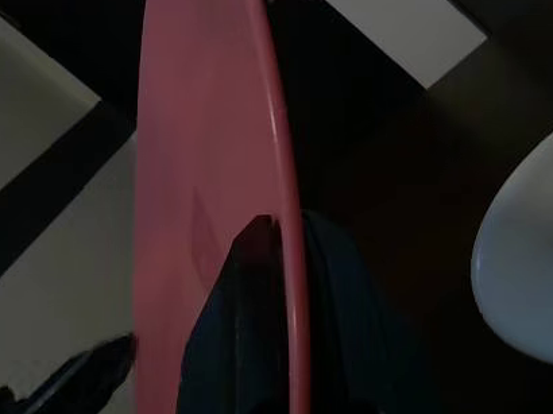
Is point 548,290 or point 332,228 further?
point 548,290

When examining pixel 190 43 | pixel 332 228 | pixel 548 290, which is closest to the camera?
pixel 332 228

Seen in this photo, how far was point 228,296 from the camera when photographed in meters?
0.08

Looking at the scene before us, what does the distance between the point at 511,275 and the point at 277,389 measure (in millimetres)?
231

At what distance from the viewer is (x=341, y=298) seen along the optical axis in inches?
3.04

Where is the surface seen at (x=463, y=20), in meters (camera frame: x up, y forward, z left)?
(0.322, 0.953, -0.321)

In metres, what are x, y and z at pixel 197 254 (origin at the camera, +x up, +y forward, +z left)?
(-0.014, 0.170, 0.025)

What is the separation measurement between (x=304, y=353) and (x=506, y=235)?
0.24 meters

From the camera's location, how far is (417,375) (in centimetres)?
7.2

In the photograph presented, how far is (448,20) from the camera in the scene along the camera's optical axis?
0.95 meters

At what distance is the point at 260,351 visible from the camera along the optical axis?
72 mm

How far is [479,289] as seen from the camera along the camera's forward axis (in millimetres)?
270

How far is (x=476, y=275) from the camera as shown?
276 millimetres

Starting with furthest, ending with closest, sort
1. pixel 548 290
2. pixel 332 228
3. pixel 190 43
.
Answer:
pixel 548 290
pixel 190 43
pixel 332 228

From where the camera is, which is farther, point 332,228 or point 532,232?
point 532,232

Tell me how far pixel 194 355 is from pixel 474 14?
1018 mm

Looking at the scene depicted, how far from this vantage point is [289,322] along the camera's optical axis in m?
0.07

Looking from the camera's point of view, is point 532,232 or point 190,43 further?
point 532,232

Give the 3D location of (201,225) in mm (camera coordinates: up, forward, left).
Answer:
(-6, 163, 23)

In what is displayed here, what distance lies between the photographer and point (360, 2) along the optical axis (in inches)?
37.45

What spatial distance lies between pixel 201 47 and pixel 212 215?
0.156ft

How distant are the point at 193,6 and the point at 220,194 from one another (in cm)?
5.4
